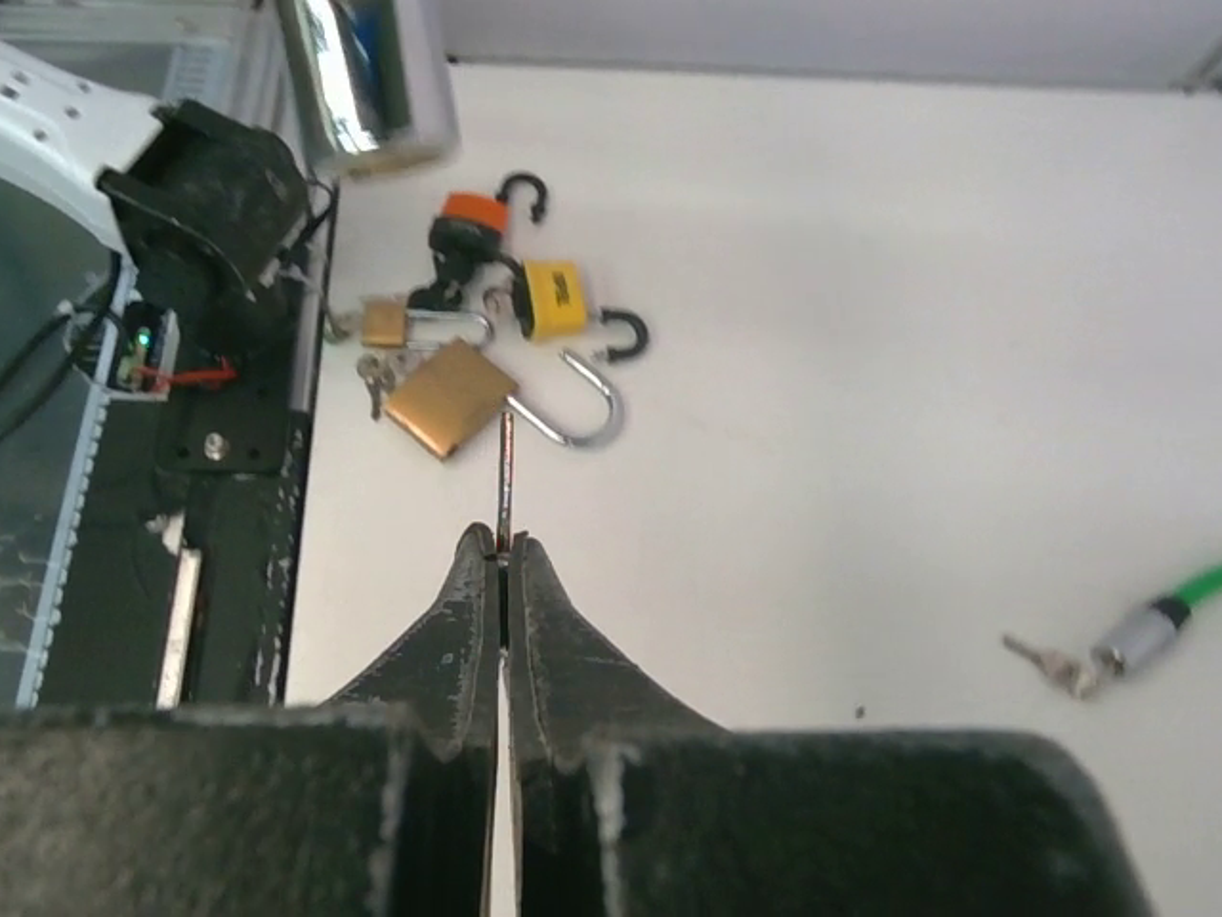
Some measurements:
Question: Let me know whether the brass padlock located at <455, 392> exceeds 4 inches in width. Reply YES or NO.
Answer: NO

Question: Can you tell me whether the cylinder located at <363, 48> or the brass padlock located at <455, 392> is closer to the camera?
Answer: the cylinder

